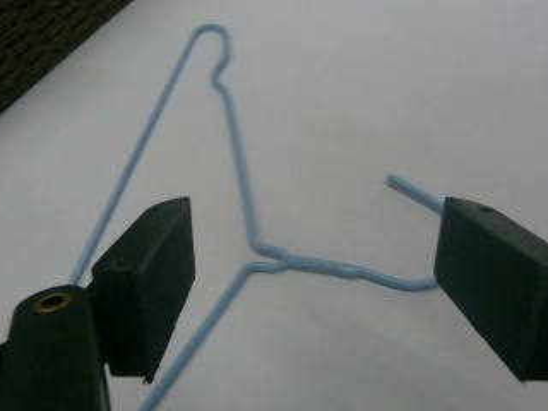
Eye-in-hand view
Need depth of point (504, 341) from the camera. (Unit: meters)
Approximately 0.077 meters.
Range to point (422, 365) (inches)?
5.9 inches.
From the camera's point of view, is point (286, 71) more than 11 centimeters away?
yes
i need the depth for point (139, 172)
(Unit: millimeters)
Looks like 243 millimeters.
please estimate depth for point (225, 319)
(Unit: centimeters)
Looks like 17.9 centimeters.
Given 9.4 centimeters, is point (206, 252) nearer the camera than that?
no
